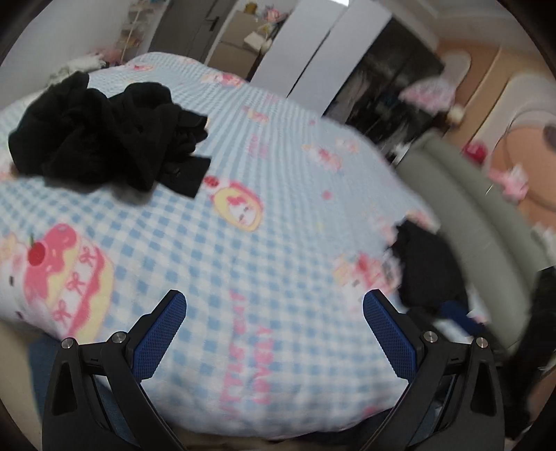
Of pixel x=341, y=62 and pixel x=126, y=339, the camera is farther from pixel x=341, y=62.
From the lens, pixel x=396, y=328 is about 2.7 inches away.
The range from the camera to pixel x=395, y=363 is 2.5 inches.
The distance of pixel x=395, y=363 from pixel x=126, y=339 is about 4.0 inches.
